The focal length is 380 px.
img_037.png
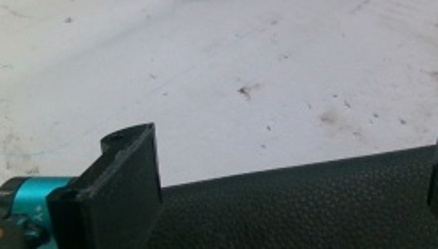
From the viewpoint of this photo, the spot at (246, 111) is 209 mm away.
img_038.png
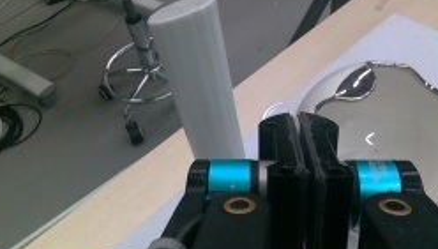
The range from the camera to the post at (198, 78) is 119 mm.
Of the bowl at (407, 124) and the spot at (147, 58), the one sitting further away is the spot at (147, 58).
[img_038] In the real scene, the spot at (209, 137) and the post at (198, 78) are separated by 27 mm, point to point.
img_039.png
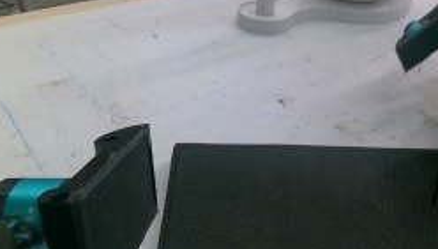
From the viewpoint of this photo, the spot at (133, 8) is 442 mm away.
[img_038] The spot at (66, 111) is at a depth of 1438 mm.
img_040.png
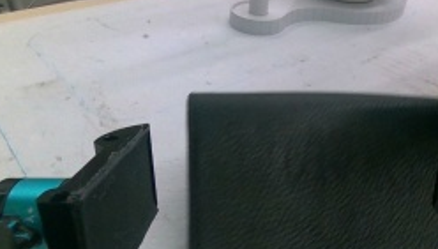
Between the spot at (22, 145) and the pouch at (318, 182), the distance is 184 mm.
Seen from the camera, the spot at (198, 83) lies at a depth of 315 mm.
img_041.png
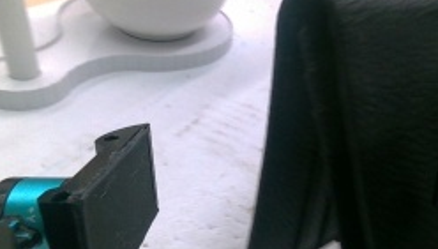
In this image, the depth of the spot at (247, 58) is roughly 384 mm.
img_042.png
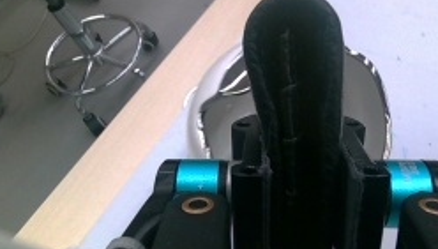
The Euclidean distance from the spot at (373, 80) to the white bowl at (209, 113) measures 110 mm.
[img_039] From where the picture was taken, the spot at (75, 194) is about 72 mm away.
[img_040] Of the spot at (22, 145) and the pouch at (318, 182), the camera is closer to the pouch at (318, 182).
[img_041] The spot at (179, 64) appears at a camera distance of 347 mm.
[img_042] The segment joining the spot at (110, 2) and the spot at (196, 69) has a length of 1284 mm.
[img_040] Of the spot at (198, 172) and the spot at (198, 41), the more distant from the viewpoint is the spot at (198, 41).
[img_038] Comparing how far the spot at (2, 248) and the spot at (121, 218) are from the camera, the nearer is the spot at (121, 218).
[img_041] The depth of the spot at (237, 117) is 302 mm.
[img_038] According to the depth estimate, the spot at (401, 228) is 64 mm from the camera.
